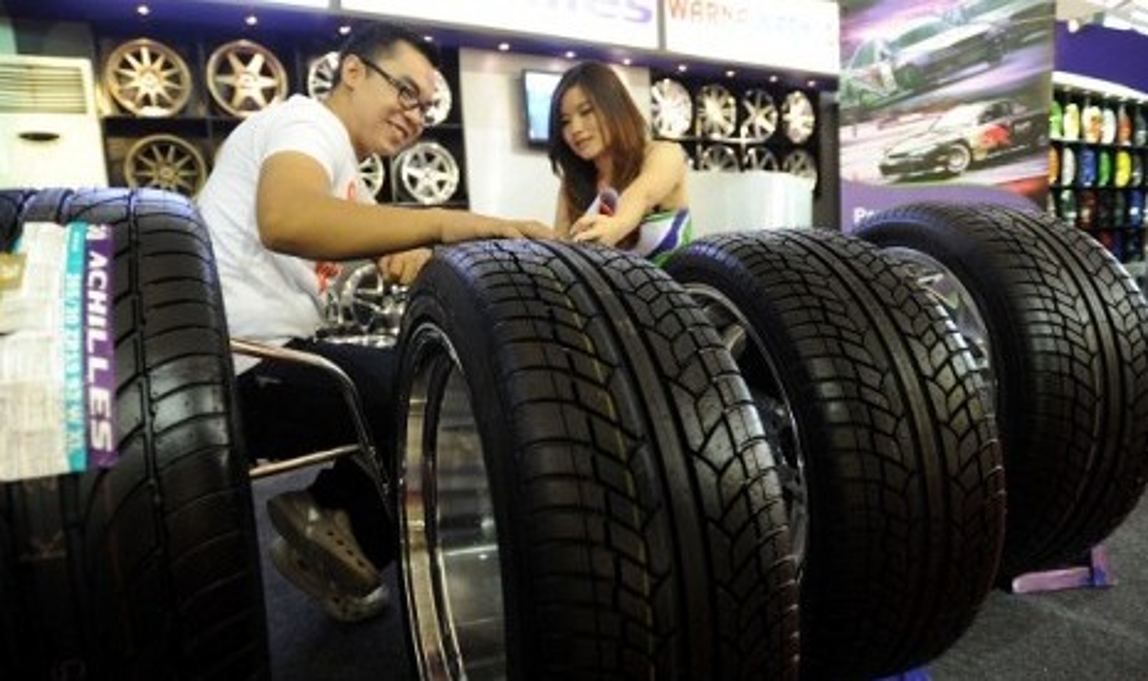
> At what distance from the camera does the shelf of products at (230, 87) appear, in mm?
Somewhere near 4817 mm.
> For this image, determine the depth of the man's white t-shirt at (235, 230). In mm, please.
That's 2014 mm.
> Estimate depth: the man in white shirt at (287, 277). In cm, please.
I'd say 207.3 cm.
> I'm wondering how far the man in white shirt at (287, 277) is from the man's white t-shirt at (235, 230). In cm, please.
I'd say 14.3 cm.
